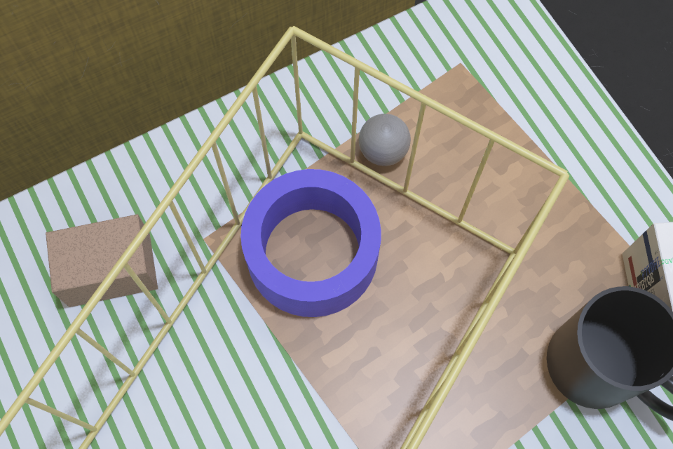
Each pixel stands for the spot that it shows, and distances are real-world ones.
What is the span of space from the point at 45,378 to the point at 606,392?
1.361 ft

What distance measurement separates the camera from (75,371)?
64.4 centimetres

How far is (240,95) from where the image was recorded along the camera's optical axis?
1.781 ft

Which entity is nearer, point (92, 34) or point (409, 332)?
point (409, 332)

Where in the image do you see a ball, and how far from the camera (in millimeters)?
[384, 139], 667 millimeters

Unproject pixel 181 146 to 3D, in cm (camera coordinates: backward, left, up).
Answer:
(-71.0, 13.2, 6.6)

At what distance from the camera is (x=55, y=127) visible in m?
0.903

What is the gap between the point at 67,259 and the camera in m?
0.627

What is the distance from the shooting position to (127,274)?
0.623m

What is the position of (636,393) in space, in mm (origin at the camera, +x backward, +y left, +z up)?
(-569, -204, -115)

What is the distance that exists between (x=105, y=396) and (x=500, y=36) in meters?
0.454

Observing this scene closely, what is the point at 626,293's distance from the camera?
0.584 m

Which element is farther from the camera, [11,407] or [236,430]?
[236,430]

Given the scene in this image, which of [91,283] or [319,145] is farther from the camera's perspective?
[319,145]

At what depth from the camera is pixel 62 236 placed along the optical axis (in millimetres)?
633

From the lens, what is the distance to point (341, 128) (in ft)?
2.352

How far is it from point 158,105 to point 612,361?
583mm

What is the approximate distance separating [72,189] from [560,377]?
41.8 centimetres
